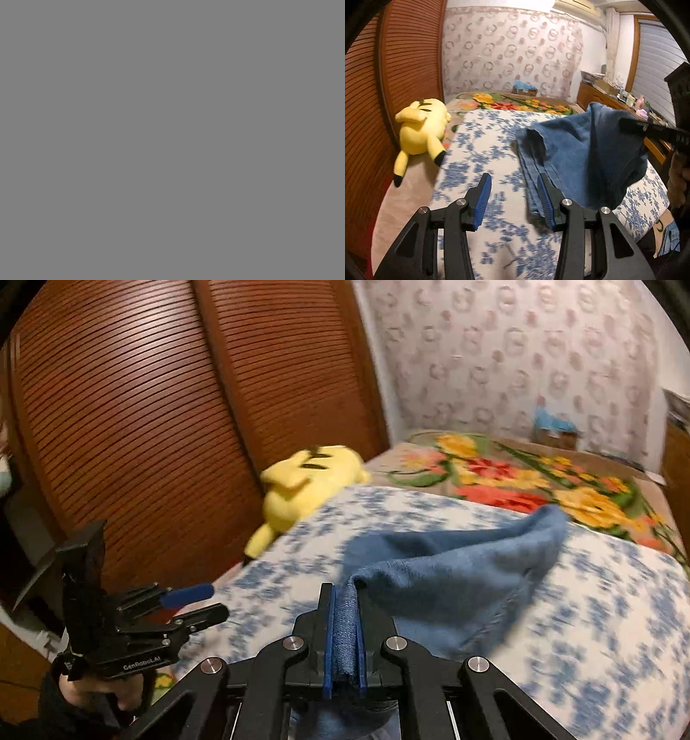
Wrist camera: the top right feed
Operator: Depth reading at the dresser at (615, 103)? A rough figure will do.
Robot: Approx. 51in
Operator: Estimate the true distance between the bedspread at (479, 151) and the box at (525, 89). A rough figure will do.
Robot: Approx. 70in
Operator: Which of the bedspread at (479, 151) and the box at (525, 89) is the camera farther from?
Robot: The box
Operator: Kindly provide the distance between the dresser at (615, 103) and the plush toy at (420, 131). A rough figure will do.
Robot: Approx. 76in
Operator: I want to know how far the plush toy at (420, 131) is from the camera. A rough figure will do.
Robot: Approx. 17in
